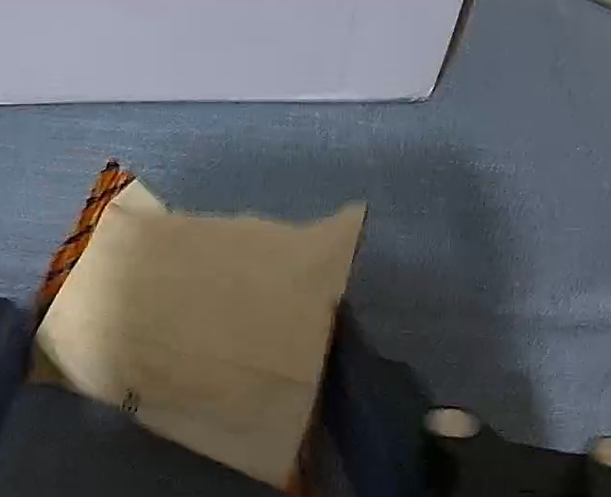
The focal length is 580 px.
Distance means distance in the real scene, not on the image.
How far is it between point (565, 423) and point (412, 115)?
0.097m

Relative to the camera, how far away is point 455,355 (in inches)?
5.39

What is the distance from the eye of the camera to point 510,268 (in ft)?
0.491

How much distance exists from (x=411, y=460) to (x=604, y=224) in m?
0.113

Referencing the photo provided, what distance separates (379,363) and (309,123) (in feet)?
0.273

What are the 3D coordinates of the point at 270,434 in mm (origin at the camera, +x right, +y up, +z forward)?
(-5, -36, 111)

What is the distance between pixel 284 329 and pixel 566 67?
0.476 ft

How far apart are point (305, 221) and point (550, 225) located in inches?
2.83

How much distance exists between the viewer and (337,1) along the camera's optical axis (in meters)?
0.133

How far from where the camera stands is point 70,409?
119mm

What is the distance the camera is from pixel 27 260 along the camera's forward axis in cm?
13.3

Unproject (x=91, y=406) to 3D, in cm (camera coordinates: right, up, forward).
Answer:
(-4.5, -3.6, 12.0)

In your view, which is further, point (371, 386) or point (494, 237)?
point (494, 237)

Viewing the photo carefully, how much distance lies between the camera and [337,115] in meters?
0.166

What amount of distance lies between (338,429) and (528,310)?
67 millimetres

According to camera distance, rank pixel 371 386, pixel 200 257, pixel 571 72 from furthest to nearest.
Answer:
1. pixel 571 72
2. pixel 200 257
3. pixel 371 386

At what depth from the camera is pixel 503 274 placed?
0.487ft

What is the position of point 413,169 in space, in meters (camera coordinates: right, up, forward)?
(0.031, 0.021, 0.160)

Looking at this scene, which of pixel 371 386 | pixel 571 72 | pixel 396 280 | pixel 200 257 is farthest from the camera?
pixel 571 72

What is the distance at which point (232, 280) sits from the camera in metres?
0.121

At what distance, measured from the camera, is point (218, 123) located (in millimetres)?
159

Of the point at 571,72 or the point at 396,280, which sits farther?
the point at 571,72

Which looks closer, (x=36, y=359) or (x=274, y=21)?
(x=36, y=359)
